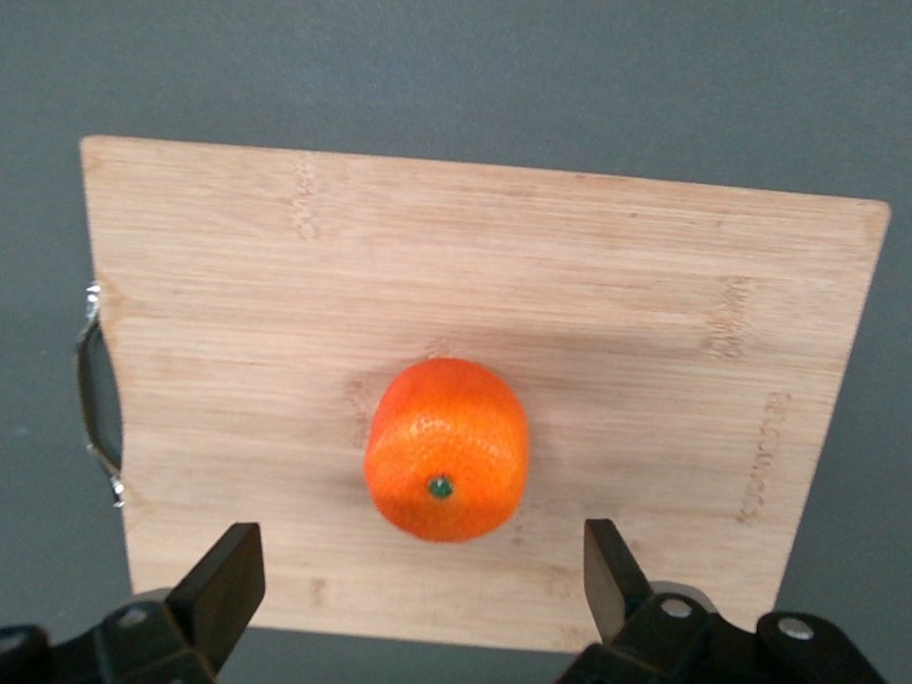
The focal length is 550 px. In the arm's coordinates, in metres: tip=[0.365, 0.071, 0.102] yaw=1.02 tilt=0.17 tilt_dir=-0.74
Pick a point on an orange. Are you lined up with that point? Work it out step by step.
Orange: at (448, 445)
Going straight down, the gripper lands at: (434, 492)
Offset right in the picture: about 0.005 m
Offset up in the picture: about 0.018 m
Picture right, in the arm's axes = (cos(yaw), sin(yaw)) = (cos(1.02), sin(1.02)) = (0.523, 0.852)
Picture up, in the arm's axes = (-sin(yaw), cos(yaw)) = (-0.852, 0.523)
Move = offset right * picture right + offset up * picture up = 0.005 * (0.523, 0.852) + 0.018 * (-0.852, 0.523) = (-0.013, 0.014) m
New position = tip + move = (0.365, 0.071) + (-0.013, 0.014) = (0.352, 0.085) m
Distance to move = sqrt((-0.013)^2 + 0.014^2) = 0.019 m
Lined up (within 0.02 m)? 0.019 < 0.02, so yes
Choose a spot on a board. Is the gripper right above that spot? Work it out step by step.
Board: at (666, 324)
Going straight down, the gripper lands at: (434, 492)
Offset right in the picture: about 0.097 m
Offset up in the picture: about 0.049 m
Picture right, in the arm's axes = (cos(yaw), sin(yaw)) = (cos(1.02), sin(1.02)) = (0.523, 0.852)
Picture up, in the arm's axes = (-sin(yaw), cos(yaw)) = (-0.852, 0.523)
Move = offset right * picture right + offset up * picture up = 0.097 * (0.523, 0.852) + 0.049 * (-0.852, 0.523) = (0.009, 0.108) m
New position = tip + move = (0.365, 0.071) + (0.009, 0.108) = (0.374, 0.179) m
Distance to move = sqrt(0.009^2 + 0.108^2) = 0.108 m
Lined up (within 0.02 m)? 0.108 >= 0.02, so no
